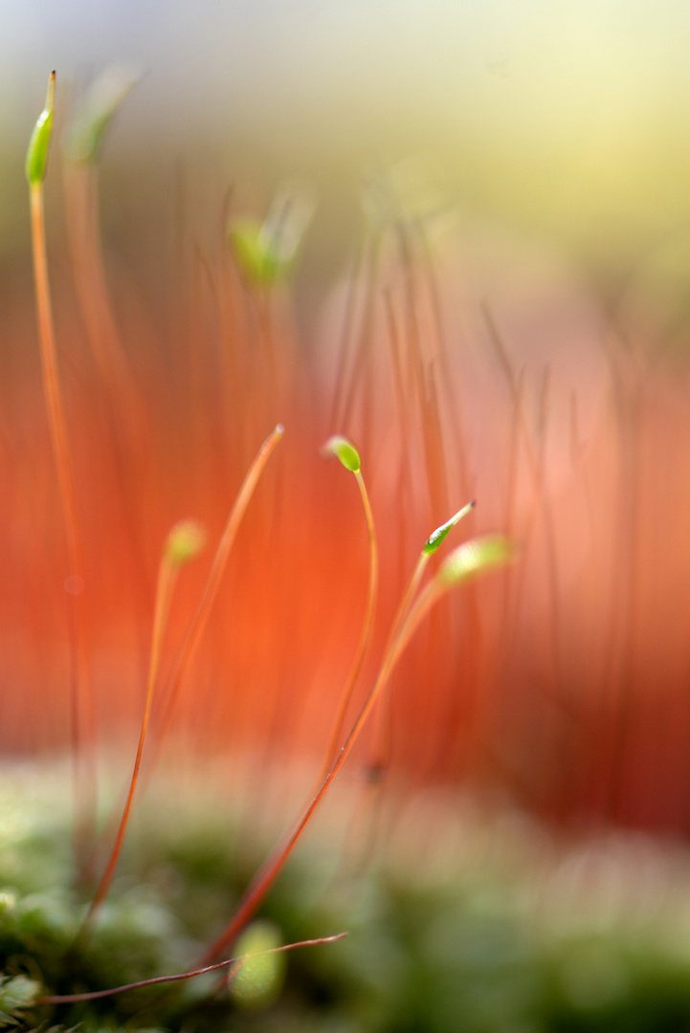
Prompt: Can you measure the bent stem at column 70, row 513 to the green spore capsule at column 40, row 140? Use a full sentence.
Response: distance from the bent stem at column 70, row 513 to the green spore capsule at column 40, row 140 is roughly 0.4 in

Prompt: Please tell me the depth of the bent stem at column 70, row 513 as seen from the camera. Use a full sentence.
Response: From the viewpoint of this photo, the bent stem at column 70, row 513 is 1.1 in away.

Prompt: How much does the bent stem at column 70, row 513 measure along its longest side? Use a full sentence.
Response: Tip to tip, the bent stem at column 70, row 513 measures about 0.8 in.

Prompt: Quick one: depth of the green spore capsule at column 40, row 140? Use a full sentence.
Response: The green spore capsule at column 40, row 140 has a depth from the camera of 1.0 in.

